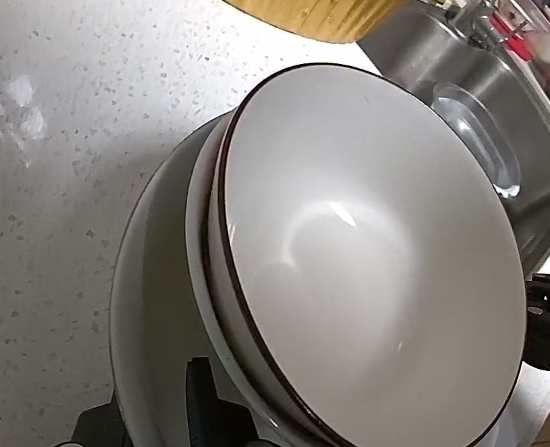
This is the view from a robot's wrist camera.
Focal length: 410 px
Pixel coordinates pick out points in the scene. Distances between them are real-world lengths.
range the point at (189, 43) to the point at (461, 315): 23 cm
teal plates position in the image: no teal plates visible
